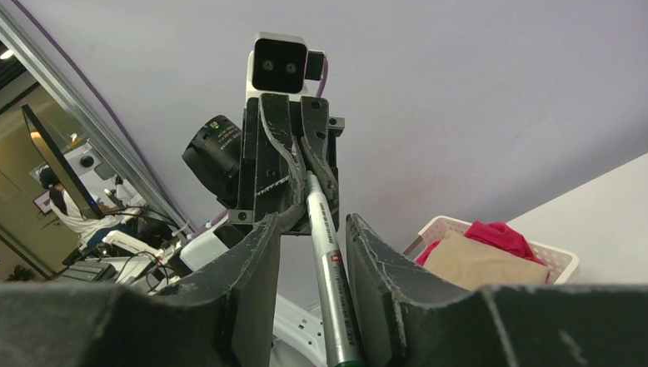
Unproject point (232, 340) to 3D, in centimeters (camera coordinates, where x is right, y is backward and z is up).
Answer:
(-1.6, -6.3, -2.8)

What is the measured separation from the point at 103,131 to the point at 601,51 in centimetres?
97.6

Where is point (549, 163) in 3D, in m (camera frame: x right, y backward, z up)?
(0.485, -0.780, 0.043)

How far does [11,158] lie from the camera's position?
4.032m

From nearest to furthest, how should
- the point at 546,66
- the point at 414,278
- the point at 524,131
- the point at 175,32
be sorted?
the point at 414,278
the point at 175,32
the point at 546,66
the point at 524,131

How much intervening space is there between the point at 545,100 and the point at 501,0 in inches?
8.65

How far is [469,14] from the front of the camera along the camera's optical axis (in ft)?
2.134

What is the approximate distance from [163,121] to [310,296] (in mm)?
528

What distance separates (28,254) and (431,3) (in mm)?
5519

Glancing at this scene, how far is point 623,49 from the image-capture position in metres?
0.688

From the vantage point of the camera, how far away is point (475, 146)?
0.755 metres

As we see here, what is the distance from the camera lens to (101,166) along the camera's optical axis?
0.717 metres

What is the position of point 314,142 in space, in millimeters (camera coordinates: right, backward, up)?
(-6, -232, 26)

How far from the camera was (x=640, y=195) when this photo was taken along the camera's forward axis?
0.647 metres

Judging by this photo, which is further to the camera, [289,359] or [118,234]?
[118,234]

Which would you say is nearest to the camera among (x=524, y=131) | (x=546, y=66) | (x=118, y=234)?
(x=546, y=66)

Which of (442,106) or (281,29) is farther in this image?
(442,106)

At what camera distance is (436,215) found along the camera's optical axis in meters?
0.819

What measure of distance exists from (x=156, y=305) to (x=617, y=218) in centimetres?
79.9

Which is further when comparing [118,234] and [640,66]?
[118,234]

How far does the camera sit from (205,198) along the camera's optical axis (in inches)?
30.63

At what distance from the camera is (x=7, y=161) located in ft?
13.246

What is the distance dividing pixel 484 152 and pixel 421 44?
266 millimetres
